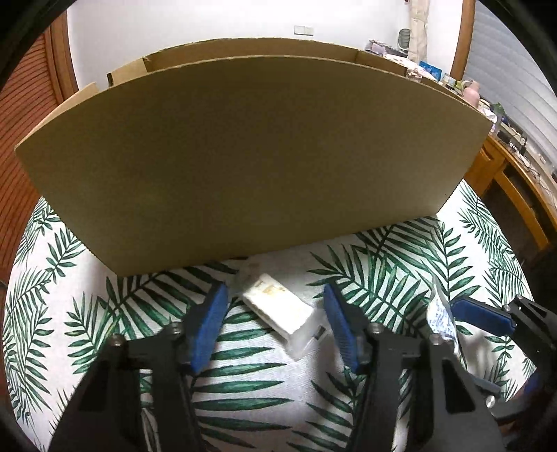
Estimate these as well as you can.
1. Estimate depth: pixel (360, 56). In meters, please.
I'd estimate 0.215 meters.
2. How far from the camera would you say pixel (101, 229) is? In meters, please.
Looks like 0.086 meters.
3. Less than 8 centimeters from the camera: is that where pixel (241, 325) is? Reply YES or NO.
NO
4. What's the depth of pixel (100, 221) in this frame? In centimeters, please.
8.1 centimeters.
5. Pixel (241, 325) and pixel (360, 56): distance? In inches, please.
approx 14.0 inches
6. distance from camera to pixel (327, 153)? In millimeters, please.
88 millimeters or so.
